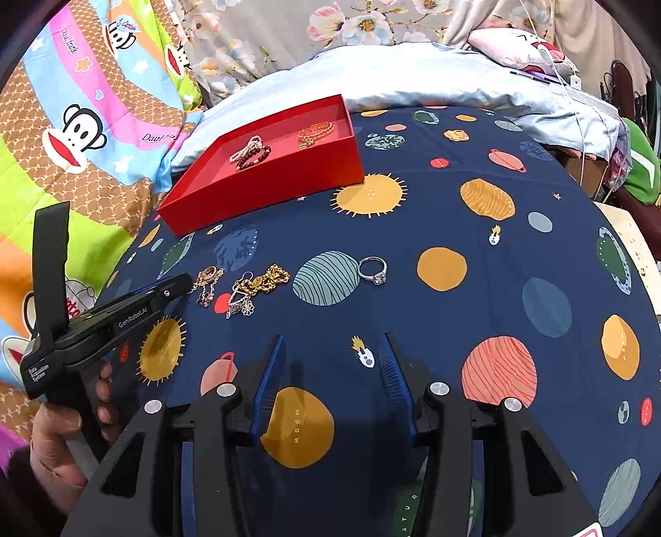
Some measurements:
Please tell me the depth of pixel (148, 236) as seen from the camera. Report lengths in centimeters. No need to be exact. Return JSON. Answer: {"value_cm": 34}
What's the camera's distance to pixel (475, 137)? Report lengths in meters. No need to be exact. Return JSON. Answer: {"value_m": 0.26}
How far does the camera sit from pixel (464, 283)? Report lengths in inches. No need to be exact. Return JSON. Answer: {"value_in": 6}
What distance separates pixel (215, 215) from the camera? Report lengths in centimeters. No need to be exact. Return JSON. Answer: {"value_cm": 26}
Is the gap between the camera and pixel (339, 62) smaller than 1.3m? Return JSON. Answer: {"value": true}
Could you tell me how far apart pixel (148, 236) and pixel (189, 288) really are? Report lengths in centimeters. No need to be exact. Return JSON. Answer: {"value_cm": 22}
